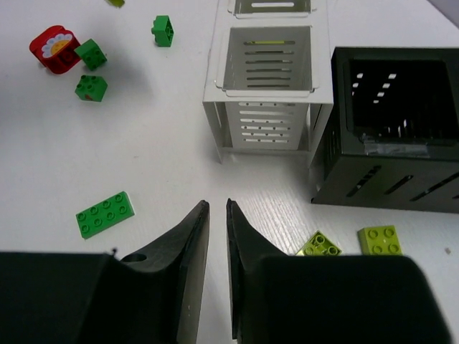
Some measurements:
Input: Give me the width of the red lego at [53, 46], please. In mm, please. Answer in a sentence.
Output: The physical width of the red lego at [53, 46] comes out to 64 millimetres.
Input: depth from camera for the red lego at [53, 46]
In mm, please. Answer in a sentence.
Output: Relative to the camera, the red lego at [53, 46] sits at a depth of 421 millimetres.
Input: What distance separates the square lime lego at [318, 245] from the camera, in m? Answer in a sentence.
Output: The z-distance from the camera to the square lime lego at [318, 245] is 0.292 metres.
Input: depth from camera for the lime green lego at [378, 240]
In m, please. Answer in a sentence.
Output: The depth of the lime green lego at [378, 240] is 0.286 metres.
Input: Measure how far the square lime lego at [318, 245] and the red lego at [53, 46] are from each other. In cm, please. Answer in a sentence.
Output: In the real scene, the square lime lego at [318, 245] and the red lego at [53, 46] are separated by 46.7 centimetres, point to point.
